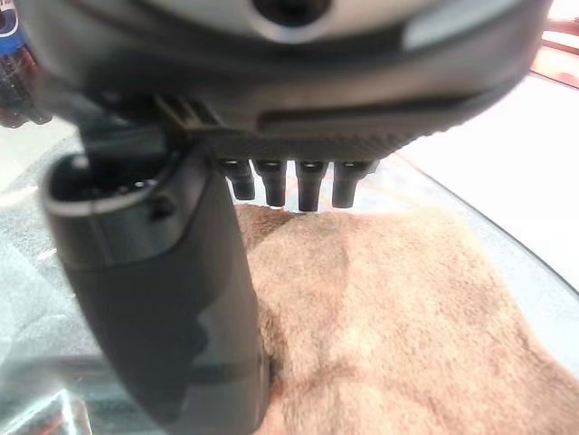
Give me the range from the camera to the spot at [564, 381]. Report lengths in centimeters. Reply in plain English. The spot at [564, 381] sits 11.7 centimeters from the camera.
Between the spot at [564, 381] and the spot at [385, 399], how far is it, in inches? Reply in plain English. A straight line from the spot at [385, 399] to the spot at [564, 381] would be 3.5 inches long.
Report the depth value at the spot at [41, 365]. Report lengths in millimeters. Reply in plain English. Seen from the camera, the spot at [41, 365] lies at a depth of 146 millimeters.
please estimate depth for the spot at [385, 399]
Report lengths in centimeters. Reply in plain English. The depth of the spot at [385, 399] is 10.2 centimeters.
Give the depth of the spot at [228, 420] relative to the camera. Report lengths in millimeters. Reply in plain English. The z-distance from the camera to the spot at [228, 420] is 84 millimeters.
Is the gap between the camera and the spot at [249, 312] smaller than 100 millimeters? yes
